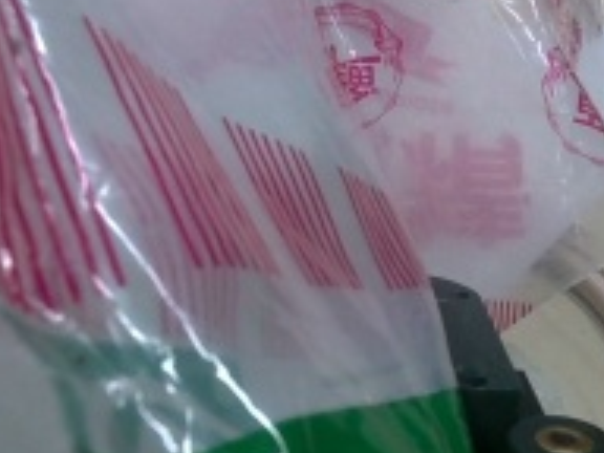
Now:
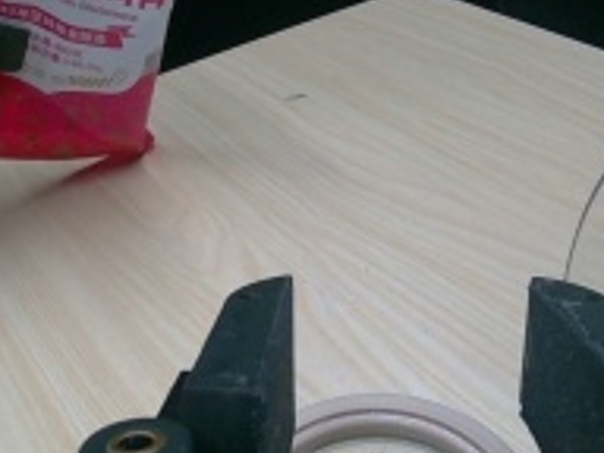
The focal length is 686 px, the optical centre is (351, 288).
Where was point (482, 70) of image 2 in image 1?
out of view
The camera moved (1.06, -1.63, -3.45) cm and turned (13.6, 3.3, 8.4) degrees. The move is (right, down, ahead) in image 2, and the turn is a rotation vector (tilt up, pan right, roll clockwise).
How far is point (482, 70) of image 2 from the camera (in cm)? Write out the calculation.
Match in image 1: out of view, so can't triangulate
Depth: about 51.7 cm
